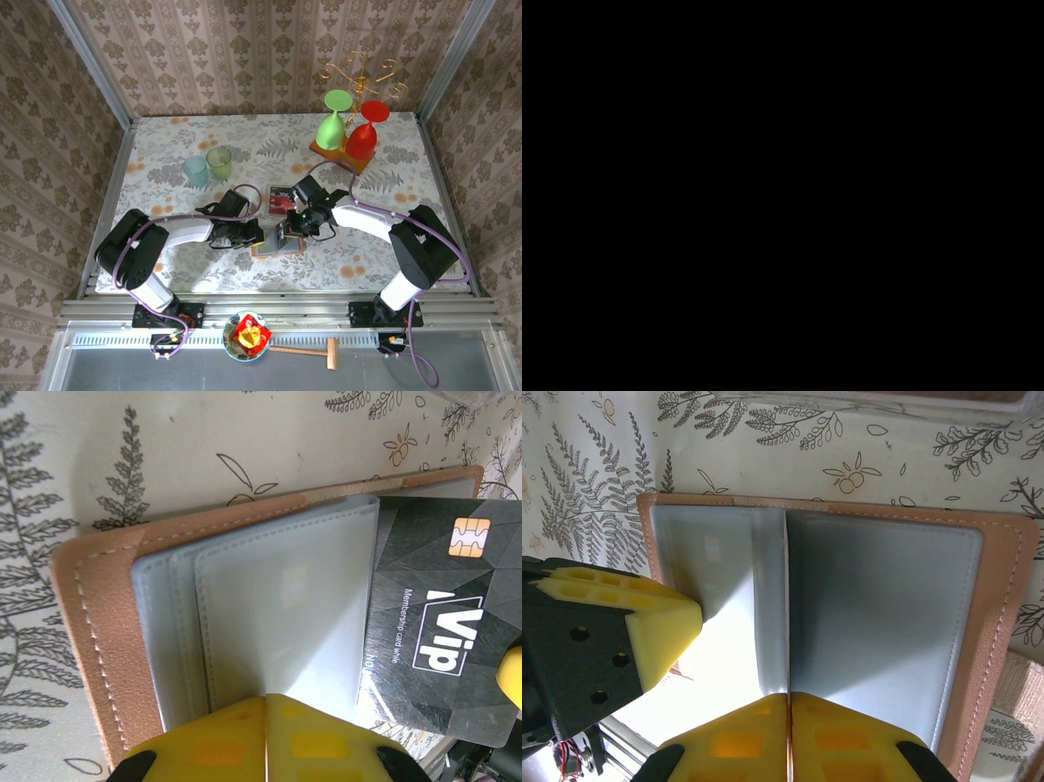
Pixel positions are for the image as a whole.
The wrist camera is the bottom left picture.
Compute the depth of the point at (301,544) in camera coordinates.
3.3 inches.
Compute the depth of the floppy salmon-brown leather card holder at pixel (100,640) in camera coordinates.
2.4 inches.
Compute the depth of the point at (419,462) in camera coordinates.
4.7 inches.
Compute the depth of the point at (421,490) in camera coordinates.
4.4 inches.
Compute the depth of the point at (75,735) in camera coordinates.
2.8 inches.
